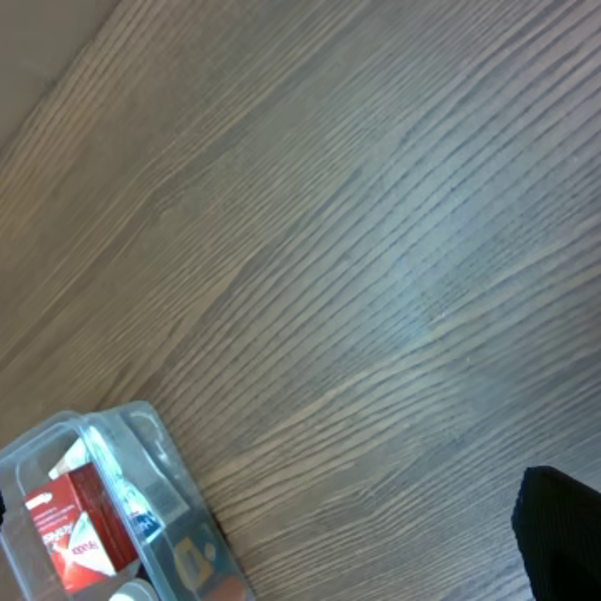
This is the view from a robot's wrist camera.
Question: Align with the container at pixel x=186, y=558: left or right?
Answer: Left, no doubt.

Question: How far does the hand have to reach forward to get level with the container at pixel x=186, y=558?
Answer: Close to 22.4cm.

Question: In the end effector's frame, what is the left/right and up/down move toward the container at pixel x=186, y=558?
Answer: It's 5.1cm to the left and 28.5cm down.

